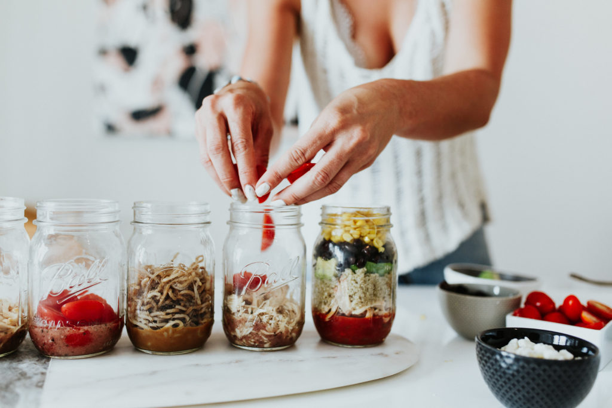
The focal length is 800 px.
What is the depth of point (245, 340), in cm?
70.6
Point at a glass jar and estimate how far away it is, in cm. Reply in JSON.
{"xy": [76, 278], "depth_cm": 66.6}
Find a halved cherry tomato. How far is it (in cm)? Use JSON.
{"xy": [83, 310], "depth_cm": 66.5}
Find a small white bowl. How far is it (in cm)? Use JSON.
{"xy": [492, 277], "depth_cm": 90.1}
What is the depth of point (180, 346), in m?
0.690
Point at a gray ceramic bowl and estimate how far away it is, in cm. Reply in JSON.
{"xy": [476, 306], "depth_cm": 76.9}
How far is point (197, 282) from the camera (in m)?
0.692
